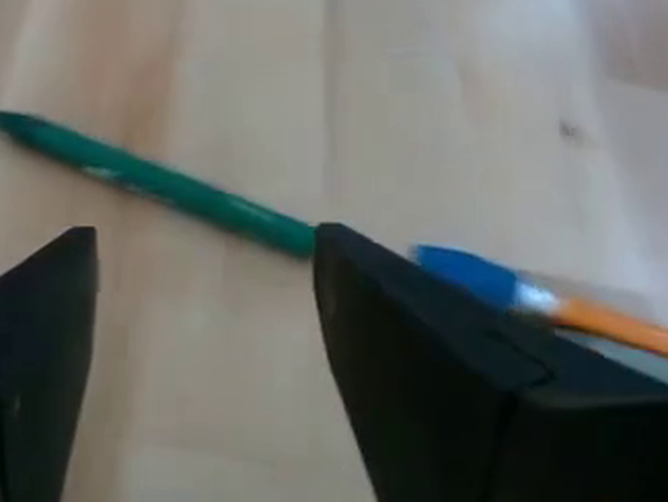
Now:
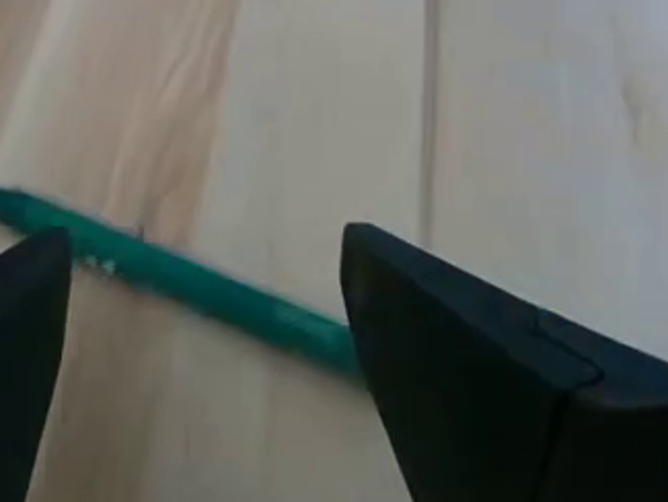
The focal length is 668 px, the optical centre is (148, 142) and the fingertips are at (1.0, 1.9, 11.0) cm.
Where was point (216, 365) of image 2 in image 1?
[187, 242]
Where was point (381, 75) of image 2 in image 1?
[295, 42]
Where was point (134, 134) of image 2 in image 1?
[116, 73]
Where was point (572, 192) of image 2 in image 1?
[423, 127]
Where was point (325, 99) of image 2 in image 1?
[257, 57]
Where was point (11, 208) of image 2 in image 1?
[24, 132]
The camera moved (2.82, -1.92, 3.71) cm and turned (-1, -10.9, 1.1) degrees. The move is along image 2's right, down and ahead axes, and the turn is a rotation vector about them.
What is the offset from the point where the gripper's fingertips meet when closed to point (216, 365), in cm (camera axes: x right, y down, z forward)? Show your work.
In image 1: (187, 242)
Lens distortion: small
Without the rotation = (187, 242) rotated by (1, 10.9, -1.1) degrees = (319, 231)
Disparity in y = 231 - 365 = -134 px
Pixels from centre = 231 - 142 = 89 px
Depth = (focal length × move down - pixels from centre × move ahead) / disparity = (668 × (-1.92) - 89 × 3.71) / (-134) = (-1282.56 - 330.19) / (-134) = -1612.75 / (-134) = 12.0 cm
Right of the camera = (x - centre x) × depth / focal length = (216 - 148) × 12.0 / 668 = 1.2 cm
Down from the camera = (y - centre y) × depth / focal length = (365 - 142) × 12.0 / 668 = 4.0 cm
Offset = (right, down, depth) - fingertips = (1.2, 4.0, 12.0) - (1.0, 1.9, 11.0) = (0.2, 2.1, 1.0) cm
Would closing now pinch that exact spot? no
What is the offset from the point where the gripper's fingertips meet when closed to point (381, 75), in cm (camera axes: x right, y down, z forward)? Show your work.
In image 1: (295, 42)
Lens distortion: small
Without the rotation = (295, 42) rotated by (1, 10.9, -1.1) degrees = (434, 19)
Disparity in y = 19 - 75 = -56 px
Pixels from centre = 19 - 142 = -123 px
Depth = (focal length × move down - pixels from centre × move ahead) / disparity = (668 × (-1.92) - (-123) × 3.71) / (-56) = (-1282.56 - (-456.33)) / (-56) = -826.23 / (-56) = 14.8 cm
Right of the camera = (x - centre x) × depth / focal length = (381 - 148) × 14.8 / 668 = 5.2 cm
Down from the camera = (y - centre y) × depth / focal length = (75 - 142) × 14.8 / 668 = -1.5 cm
Offset = (right, down, depth) - fingertips = (5.2, -1.5, 14.8) - (1.0, 1.9, 11.0) = (4.2, -3.4, 3.8) cm
Would closing now pinch that exact spot? no
